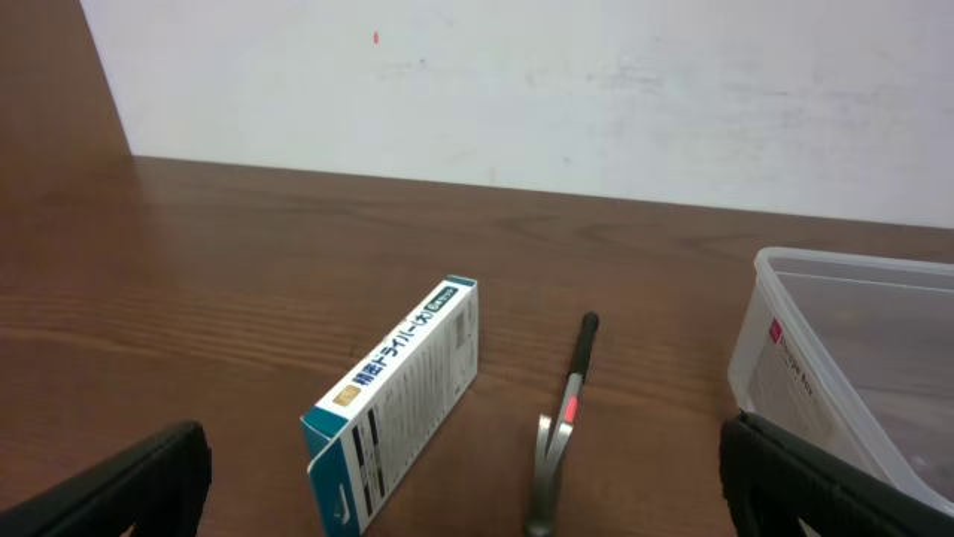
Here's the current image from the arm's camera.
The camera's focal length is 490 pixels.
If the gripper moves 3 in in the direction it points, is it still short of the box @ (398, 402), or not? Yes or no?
yes
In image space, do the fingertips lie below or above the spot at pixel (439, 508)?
In the camera image, the fingertips are above the spot at pixel (439, 508).
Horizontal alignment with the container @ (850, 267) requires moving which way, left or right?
Pretty sure it's right.
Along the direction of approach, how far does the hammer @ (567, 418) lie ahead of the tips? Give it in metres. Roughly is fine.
Close to 0.16 m.
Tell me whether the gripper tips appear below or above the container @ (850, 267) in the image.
The gripper tips appear below the container @ (850, 267) in the image.
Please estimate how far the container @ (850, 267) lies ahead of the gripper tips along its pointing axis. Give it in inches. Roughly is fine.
8 in.
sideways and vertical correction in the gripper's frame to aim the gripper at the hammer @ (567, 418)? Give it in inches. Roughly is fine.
In gripper coordinates, pointing the fingers straight at the hammer @ (567, 418) calls for a shift of 2 in to the right and 6 in down.
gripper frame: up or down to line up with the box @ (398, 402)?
For pointing at the box @ (398, 402), the required vertical shift in the end effector's frame is down.
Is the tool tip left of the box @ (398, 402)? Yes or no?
no
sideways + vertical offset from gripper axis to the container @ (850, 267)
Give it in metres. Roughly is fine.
Move 0.23 m to the right and 0.06 m down.
